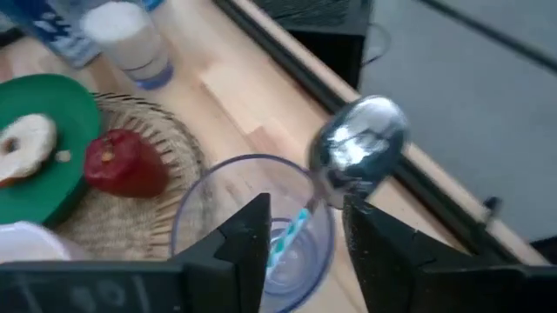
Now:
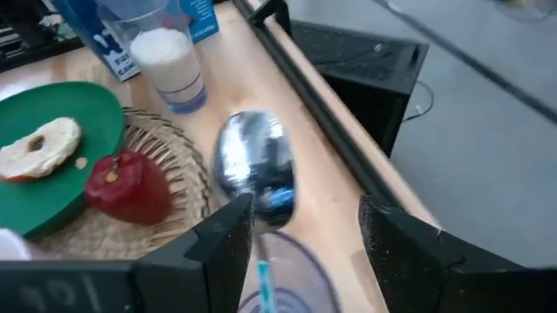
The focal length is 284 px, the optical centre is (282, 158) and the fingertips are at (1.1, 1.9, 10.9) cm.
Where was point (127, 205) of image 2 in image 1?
[128, 181]
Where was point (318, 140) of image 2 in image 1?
[291, 88]
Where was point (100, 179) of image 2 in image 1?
[96, 161]
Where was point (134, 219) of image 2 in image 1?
[137, 193]
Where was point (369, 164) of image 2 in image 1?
[344, 102]
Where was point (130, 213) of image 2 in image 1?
[133, 188]
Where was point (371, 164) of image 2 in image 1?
[346, 102]
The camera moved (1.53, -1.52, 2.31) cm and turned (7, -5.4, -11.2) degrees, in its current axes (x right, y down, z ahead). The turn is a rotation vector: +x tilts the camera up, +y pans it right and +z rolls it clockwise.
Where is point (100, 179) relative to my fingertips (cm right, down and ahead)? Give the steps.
In image 1: (96, 161)
Lens distortion: small
Without the rotation = (96, 161) rotated by (-7, 5.4, 11.2) degrees = (131, 163)
Shift in x = 131 - 100 = 31 px
Pixels from centre = 131 - 282 = -151 px
Depth = (focal length * move right - pixels from centre * move ahead) / shift = (284 * 1.53 - (-151) * 2.31) / 31 = (434.52 - (-348.81)) / 31 = 783.33 / 31 = 25.3 cm
Right of the camera ≈ -16.4 cm
Down from the camera ≈ 1.9 cm
From the fingertips = (right, down, depth) - fingertips = (-16.4, 1.9, 25.3) - (1.1, 1.9, 10.9) = (-17.5, 0.0, 14.4) cm
Between the fingers? no
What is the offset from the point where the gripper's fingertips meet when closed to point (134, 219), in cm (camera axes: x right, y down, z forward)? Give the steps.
In image 1: (137, 193)
Lens distortion: small
Without the rotation = (137, 193) rotated by (-7, 5.4, 11.2) degrees = (160, 201)
Shift in x = 160 - 134 = 26 px
Pixels from centre = 160 - 282 = -122 px
Depth = (focal length * move right - pixels from centre * move ahead) / shift = (284 * 1.53 - (-122) * 2.31) / 26 = (434.52 - (-281.82)) / 26 = 716.34 / 26 = 27.6 cm
Right of the camera = (x - centre x) * depth / focal length = (134 - 282) * 27.6 / 284 = -14.4 cm
Down from the camera = (y - centre y) * depth / focal length = (219 - 158) * 27.6 / 284 = 5.9 cm
From the fingertips = (right, down, depth) - fingertips = (-14.4, 5.9, 27.6) - (1.1, 1.9, 10.9) = (-15.5, 4.0, 16.7) cm
Between the fingers? no
